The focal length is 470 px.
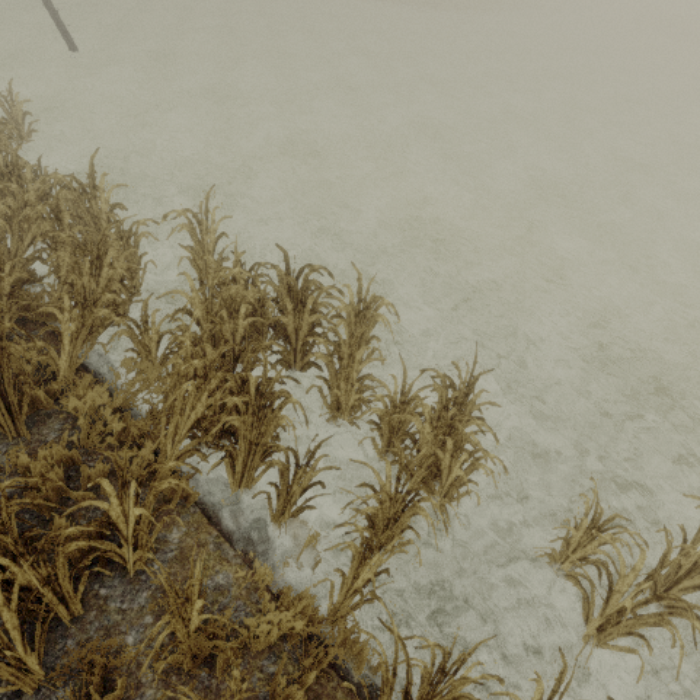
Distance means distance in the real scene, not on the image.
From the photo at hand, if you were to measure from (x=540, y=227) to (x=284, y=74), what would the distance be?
555 inches

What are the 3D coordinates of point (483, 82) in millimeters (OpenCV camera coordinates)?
(7093, -14163, 22941)

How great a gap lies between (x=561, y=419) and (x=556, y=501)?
143 cm

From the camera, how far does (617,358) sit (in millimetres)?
8098

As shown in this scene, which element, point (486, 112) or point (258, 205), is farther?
point (486, 112)

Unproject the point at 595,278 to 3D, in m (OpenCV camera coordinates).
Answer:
(5.59, -1.63, 10.06)

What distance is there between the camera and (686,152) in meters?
18.3

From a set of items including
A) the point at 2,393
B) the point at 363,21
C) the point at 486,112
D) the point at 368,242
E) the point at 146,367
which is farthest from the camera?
the point at 363,21

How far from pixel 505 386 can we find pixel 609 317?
11.2 ft

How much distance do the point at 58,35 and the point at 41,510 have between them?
78.3 feet

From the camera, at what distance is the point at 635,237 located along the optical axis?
1183 centimetres

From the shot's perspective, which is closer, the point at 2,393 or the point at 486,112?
the point at 2,393

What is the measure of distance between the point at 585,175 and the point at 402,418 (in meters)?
13.9

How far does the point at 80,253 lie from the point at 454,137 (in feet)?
46.0

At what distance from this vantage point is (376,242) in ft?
33.4

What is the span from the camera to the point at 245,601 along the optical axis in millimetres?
4522

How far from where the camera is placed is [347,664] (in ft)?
14.4

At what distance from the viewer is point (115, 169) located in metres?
11.3

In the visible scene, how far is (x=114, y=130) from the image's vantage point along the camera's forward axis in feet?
42.8

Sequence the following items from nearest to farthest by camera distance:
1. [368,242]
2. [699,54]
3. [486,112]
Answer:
[368,242] < [486,112] < [699,54]

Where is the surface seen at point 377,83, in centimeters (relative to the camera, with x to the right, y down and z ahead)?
(130, -1223, 2026)
